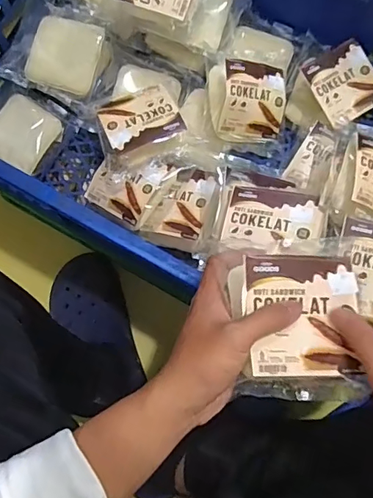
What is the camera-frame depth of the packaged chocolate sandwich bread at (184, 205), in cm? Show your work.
Edge pixels: (192, 167), (170, 248)
True size across the line of sight ≈ 10.3 cm
Apparent size = √((192 - 170)² + (248 - 167)²) = 84 px
Focal length ≈ 460 px
Distance = focal length · true size / apparent size = 460 · 10.3 / 84 = 56.4 cm
